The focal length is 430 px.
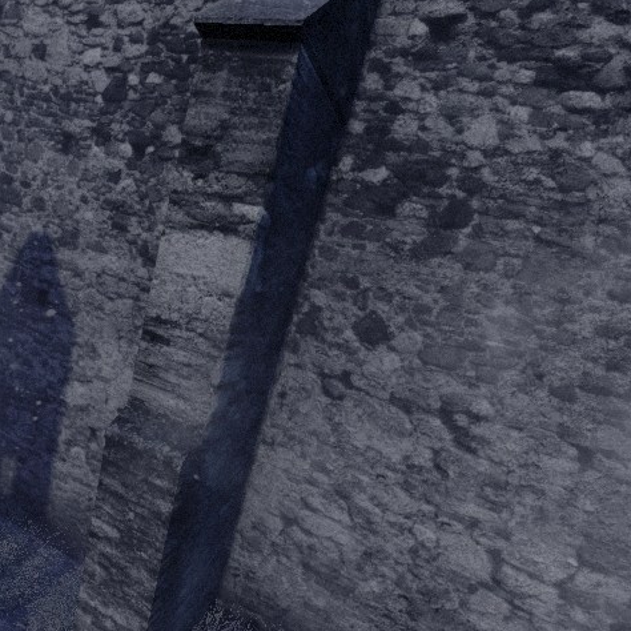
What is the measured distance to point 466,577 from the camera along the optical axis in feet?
10.5

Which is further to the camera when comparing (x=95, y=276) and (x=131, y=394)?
(x=95, y=276)

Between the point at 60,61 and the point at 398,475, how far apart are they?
5065mm

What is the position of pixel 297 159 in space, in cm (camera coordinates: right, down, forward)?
(-13, -99, 284)

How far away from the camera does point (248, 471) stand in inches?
144

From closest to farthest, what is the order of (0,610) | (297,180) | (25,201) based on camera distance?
(297,180)
(0,610)
(25,201)

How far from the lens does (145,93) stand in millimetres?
4001

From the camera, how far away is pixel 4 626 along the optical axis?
10.5ft

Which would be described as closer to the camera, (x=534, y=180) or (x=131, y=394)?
(x=131, y=394)

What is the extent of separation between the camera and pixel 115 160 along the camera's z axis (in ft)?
13.4

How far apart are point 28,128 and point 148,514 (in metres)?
4.22

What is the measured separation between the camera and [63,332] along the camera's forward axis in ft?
14.0

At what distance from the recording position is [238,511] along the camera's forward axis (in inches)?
145

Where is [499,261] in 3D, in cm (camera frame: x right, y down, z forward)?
(127, -36, 319)

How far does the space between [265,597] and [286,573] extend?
34 cm

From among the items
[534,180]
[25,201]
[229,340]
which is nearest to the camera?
[229,340]

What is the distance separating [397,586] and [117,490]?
7.61ft

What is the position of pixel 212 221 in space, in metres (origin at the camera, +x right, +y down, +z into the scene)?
(-0.64, -0.56, 2.59)

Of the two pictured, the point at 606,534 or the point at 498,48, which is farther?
the point at 498,48

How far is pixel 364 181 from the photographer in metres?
3.46

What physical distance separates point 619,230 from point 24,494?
6.02 meters

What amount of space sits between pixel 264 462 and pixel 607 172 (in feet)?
10.6

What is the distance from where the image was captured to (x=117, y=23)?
409 centimetres
